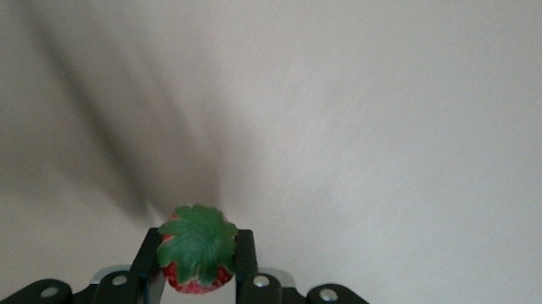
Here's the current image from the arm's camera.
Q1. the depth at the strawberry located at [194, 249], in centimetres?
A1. Estimated at 13.3 cm.

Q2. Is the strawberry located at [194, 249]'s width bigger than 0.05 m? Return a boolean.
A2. False

